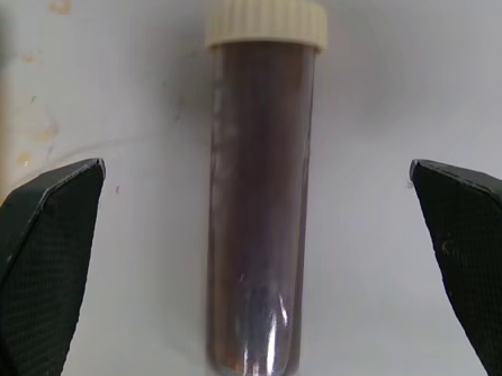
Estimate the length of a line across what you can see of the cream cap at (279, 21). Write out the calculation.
Actual size ~ 3.4 cm
Opposite edges: (207, 20), (327, 23)
Apparent size = sqrt((327 - 207)**2 + (23 - 20)**2) = 120 px
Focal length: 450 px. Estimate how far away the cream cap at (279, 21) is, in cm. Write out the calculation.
Depth = focal length * actual size / apparent size = 450 * 3.4 / 120 = 12.8 cm
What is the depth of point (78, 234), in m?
0.084
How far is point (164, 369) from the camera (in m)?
0.143
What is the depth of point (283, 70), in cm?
11.8
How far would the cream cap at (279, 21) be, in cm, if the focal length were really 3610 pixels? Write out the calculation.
Depth = focal length * actual size / apparent size = 3610 * 3.4 / 120 = 102.3 cm
